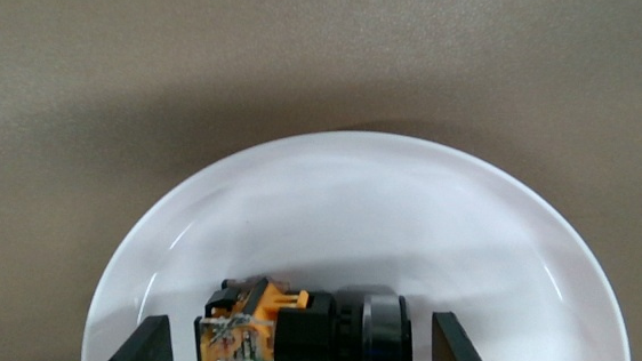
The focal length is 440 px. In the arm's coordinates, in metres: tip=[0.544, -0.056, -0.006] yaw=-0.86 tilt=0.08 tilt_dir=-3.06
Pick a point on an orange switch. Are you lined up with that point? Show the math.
Orange switch: at (288, 349)
Where the gripper would land: (301, 321)
Error right in the image: about -0.001 m
Error up in the image: about 0.008 m, after correcting for the viewing angle (in raw pixels, the point is below the landing spot)
Image right, in the arm's axes = (cos(yaw), sin(yaw)) = (cos(-0.86), sin(-0.86)) = (0.652, -0.758)
Image up, in the arm's axes = (-sin(yaw), cos(yaw)) = (0.758, 0.652)
Move = error right * image right + error up * image up = -0.001 * (0.652, -0.758) + 0.008 * (0.758, 0.652) = (0.005, 0.006) m
New position = tip + move = (0.544, -0.056) + (0.005, 0.006) = (0.549, -0.050) m
Distance to move = sqrt(0.005^2 + 0.006^2) = 0.008 m
Lined up (within 0.02 m)? 0.008 < 0.02, so yes
